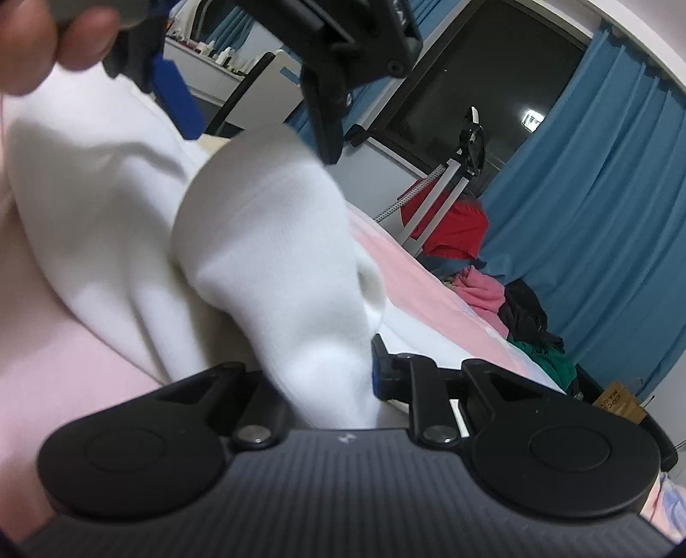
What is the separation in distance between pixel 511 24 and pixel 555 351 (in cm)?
205.7

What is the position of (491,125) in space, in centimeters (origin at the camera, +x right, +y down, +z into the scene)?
(84.4, -86.7, 162.5)

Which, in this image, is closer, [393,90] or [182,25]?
[182,25]

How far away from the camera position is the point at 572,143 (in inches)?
49.98

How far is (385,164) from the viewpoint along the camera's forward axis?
176.6cm

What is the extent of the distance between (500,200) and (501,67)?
37.84 inches

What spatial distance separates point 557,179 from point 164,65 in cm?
172.2

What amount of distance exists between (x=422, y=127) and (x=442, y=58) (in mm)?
542

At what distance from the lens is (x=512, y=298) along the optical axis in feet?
4.417

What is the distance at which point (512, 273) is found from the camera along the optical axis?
149.2cm

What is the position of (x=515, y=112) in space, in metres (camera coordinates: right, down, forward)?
(0.996, -0.957, 1.556)

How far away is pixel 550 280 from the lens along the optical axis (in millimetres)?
1440

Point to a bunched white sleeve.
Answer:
(274, 274)

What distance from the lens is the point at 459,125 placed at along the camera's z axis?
5.583ft

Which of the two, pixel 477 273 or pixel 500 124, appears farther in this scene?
pixel 500 124

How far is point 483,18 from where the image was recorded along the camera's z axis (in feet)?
4.997

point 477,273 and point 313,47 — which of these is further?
point 477,273

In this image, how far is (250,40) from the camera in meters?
1.558
